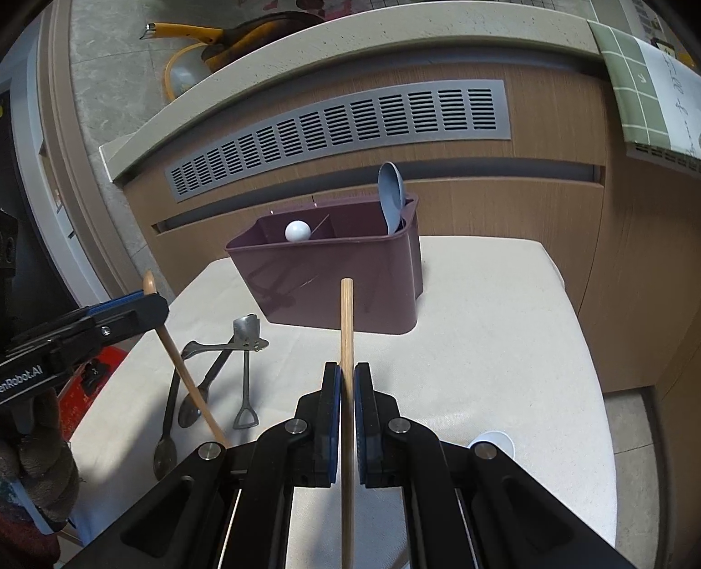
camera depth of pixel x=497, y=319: 24 cm.
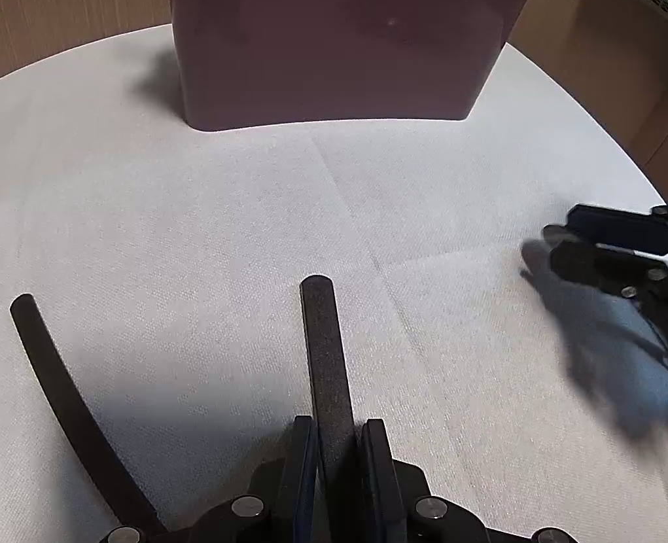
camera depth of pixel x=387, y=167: 20 cm.
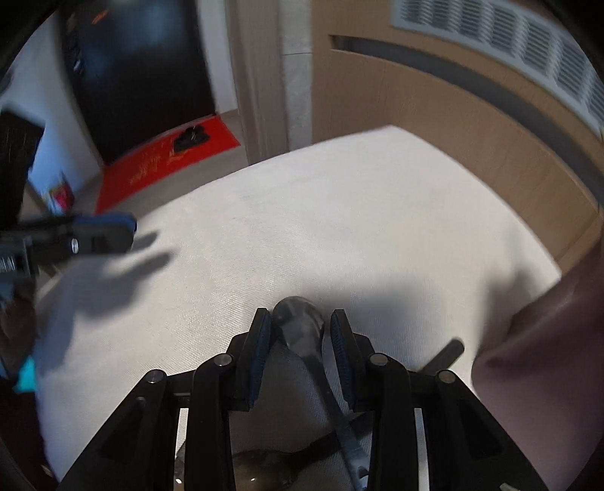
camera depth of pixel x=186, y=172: 107 cm.
